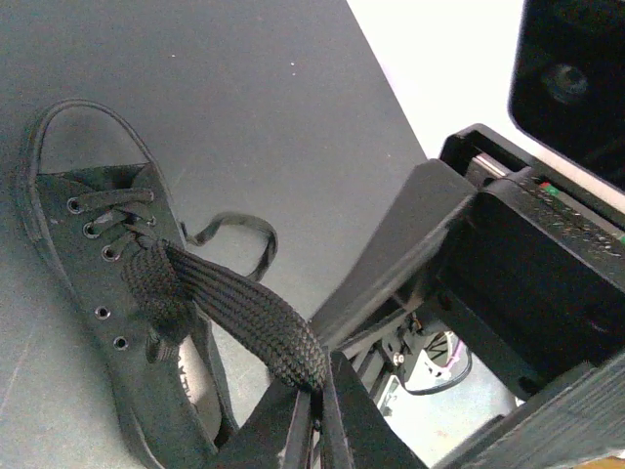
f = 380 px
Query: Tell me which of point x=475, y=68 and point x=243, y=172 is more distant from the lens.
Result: point x=475, y=68
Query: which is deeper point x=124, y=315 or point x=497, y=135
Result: point x=124, y=315
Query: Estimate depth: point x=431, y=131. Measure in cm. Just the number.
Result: 67.0
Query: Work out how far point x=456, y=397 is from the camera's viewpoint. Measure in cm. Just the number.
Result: 55.1
